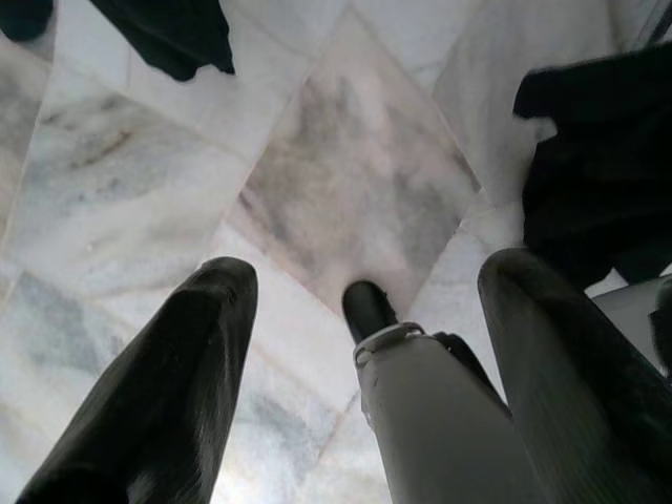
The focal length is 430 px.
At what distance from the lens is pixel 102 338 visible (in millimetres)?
644

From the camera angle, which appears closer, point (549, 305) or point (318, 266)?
point (549, 305)

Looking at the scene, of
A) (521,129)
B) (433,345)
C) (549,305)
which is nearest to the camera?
(549,305)

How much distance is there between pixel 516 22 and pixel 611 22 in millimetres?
137

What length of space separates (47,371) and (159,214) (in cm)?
29.5

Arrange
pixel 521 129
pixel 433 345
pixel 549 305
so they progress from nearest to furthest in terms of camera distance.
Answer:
pixel 549 305
pixel 433 345
pixel 521 129

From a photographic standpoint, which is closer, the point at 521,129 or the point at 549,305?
the point at 549,305

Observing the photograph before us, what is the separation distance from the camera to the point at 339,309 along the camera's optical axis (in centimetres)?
63.4

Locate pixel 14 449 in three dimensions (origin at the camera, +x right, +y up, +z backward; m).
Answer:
(-0.502, -0.305, -0.653)

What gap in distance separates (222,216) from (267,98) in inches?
7.34

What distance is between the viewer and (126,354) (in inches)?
2.46

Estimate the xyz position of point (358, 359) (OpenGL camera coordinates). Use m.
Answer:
(0.015, -0.095, -0.372)

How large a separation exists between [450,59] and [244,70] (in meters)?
0.303

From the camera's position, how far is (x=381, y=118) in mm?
627

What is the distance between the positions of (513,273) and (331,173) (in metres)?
0.556

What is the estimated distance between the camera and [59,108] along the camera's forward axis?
0.639 metres

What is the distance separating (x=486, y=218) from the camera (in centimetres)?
63.0

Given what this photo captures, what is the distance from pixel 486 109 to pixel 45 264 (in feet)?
2.294

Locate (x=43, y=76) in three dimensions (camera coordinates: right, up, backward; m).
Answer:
(-0.448, 0.262, -0.639)

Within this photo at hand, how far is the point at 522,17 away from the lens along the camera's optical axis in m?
0.622

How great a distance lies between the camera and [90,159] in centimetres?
63.9

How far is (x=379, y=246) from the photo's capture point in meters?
0.631
